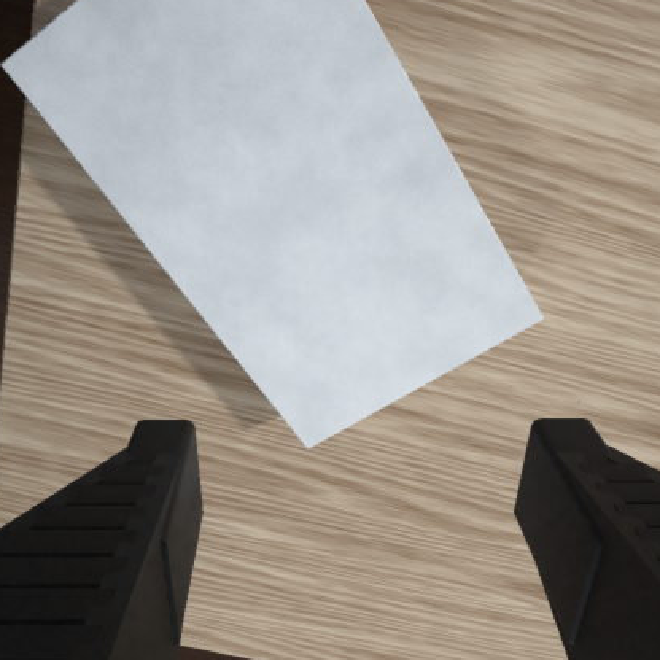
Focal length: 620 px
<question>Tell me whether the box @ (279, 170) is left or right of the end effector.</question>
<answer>Pretty sure it's left.</answer>
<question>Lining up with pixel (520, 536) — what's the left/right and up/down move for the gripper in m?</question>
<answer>Move the gripper 0.154 m to the right and 0.280 m down.</answer>
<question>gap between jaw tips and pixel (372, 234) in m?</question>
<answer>About 0.227 m straight-line.</answer>
